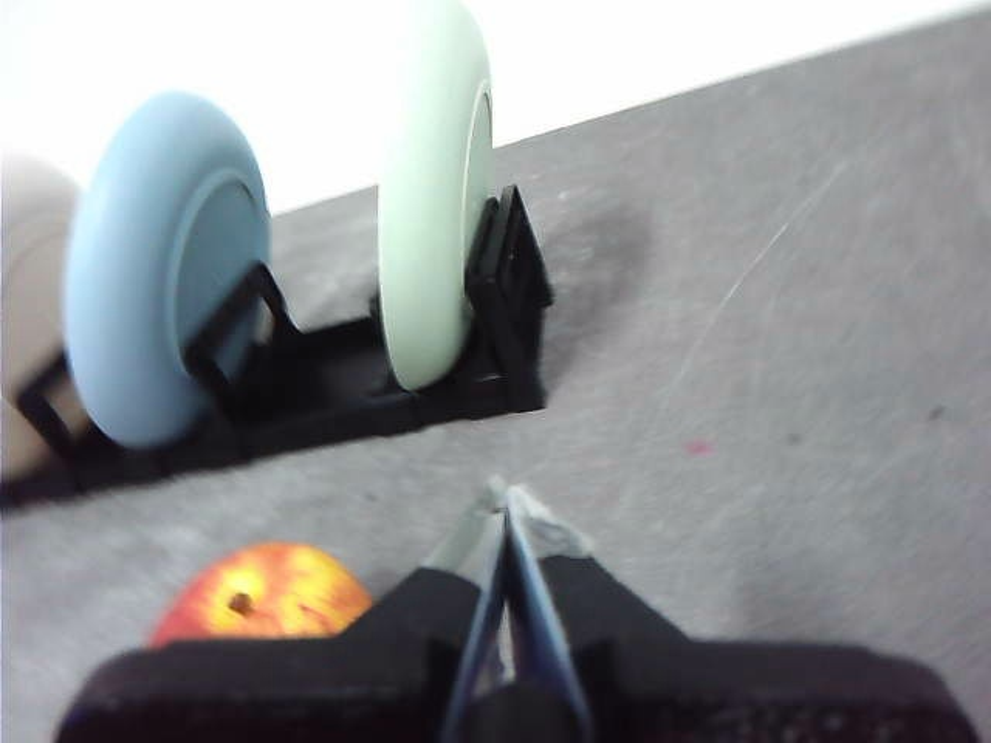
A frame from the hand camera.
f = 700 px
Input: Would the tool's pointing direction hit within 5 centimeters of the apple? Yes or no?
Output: no
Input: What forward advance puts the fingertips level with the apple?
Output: 6.8 centimeters
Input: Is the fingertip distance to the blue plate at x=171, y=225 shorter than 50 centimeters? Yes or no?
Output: yes
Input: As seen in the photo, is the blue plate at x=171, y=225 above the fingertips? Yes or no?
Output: yes
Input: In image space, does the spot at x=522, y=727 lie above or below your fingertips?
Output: below
